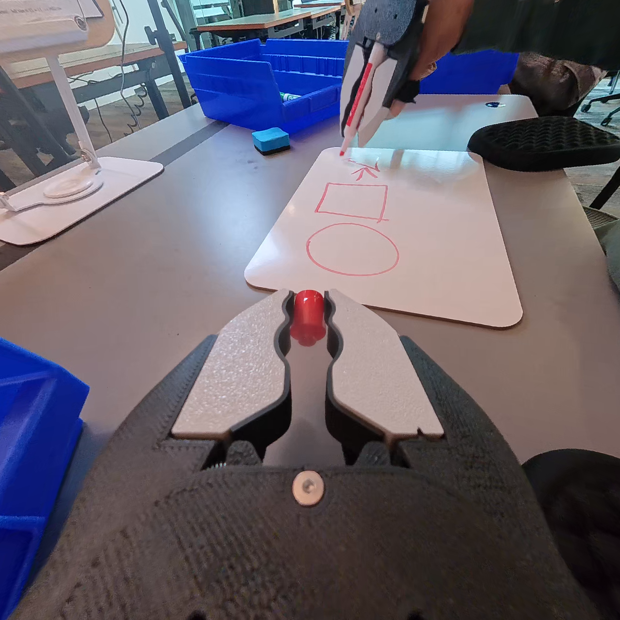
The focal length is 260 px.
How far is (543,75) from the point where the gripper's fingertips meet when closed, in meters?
0.99

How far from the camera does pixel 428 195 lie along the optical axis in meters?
0.31

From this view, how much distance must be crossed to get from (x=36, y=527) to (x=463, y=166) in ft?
1.62

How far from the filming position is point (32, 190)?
0.38 metres

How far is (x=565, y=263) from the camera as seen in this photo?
8.96 inches

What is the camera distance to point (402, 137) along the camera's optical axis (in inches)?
17.09

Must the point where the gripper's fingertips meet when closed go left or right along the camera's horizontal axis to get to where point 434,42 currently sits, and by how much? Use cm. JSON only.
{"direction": "right", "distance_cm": 14.0}

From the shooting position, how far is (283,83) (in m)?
0.61

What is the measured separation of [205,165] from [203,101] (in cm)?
26.8

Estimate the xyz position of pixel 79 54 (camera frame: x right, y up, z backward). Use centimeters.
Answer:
(-134.6, 149.8, -152.2)

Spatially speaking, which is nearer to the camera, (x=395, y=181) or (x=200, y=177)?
(x=395, y=181)

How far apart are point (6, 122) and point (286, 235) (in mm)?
2003

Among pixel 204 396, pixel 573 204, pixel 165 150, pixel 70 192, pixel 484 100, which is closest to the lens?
pixel 204 396

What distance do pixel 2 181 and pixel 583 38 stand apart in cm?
220.8

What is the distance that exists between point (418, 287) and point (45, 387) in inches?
9.72

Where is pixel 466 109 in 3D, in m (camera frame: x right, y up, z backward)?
(0.301, 0.386, -0.501)

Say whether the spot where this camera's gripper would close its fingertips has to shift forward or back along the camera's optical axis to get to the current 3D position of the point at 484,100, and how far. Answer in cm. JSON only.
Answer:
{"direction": "forward", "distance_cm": 38.9}

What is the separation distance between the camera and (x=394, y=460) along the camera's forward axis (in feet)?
0.21

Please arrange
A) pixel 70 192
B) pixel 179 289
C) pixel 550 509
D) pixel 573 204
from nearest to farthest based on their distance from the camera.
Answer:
pixel 550 509 < pixel 179 289 < pixel 573 204 < pixel 70 192

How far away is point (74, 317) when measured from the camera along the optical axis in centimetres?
22.5

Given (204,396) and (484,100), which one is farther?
(484,100)

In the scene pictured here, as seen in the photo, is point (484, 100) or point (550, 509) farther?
point (484, 100)

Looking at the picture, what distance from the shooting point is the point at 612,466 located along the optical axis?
12.2 centimetres

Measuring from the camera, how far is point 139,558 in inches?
1.62

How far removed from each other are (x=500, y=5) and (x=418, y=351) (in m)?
0.41

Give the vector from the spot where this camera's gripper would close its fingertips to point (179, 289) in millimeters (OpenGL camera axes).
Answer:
(-119, 10, -95)

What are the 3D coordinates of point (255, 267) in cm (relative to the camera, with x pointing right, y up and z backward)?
(-5.3, 4.1, -25.0)
